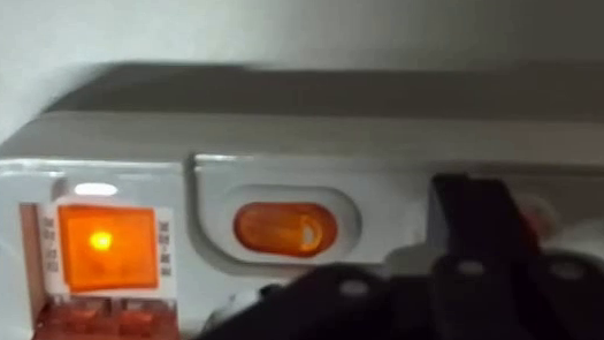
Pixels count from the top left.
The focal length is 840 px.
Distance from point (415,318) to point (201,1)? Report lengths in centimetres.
about 10.8 cm
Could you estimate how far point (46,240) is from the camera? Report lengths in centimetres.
about 19.0 cm
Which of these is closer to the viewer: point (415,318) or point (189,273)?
point (415,318)
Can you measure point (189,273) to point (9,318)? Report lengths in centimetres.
about 4.2 cm
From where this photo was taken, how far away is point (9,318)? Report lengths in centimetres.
about 19.2 cm
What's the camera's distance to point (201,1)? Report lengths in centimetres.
about 20.3 cm
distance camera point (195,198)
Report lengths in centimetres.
about 18.2 cm
